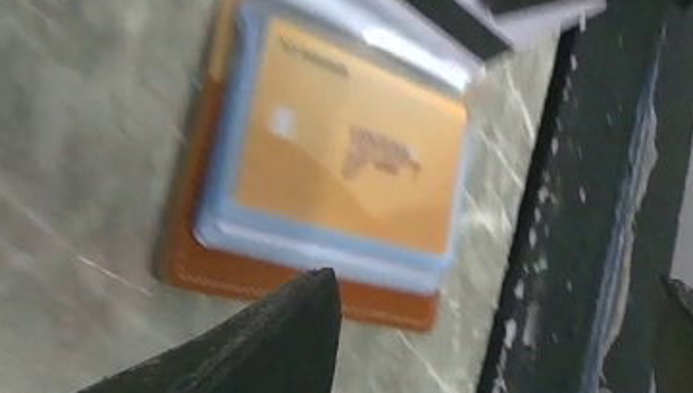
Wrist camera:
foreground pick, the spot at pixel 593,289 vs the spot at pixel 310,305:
The spot at pixel 310,305
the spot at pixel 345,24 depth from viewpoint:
10 inches
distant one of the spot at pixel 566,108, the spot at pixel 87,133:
The spot at pixel 566,108
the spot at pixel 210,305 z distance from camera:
10 inches
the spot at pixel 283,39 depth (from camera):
10 inches
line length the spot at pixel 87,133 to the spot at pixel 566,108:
8 inches
